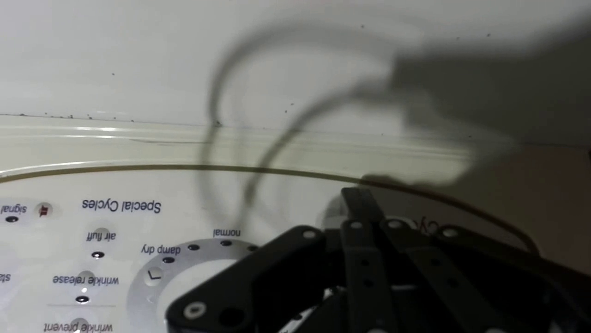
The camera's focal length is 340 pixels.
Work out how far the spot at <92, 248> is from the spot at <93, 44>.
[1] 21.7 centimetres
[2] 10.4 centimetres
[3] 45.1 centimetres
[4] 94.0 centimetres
[2] 10.4 centimetres
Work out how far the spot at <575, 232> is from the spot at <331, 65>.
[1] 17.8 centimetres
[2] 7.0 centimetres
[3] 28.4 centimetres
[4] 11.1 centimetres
[1] 17.8 centimetres
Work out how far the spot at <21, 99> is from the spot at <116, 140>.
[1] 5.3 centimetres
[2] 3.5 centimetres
[1] 5.3 centimetres
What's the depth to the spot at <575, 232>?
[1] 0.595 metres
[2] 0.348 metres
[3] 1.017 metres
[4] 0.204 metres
[4] 0.204 metres
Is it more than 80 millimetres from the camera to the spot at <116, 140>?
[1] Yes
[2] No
[1] Yes
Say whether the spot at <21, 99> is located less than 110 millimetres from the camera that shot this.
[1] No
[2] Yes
[1] No
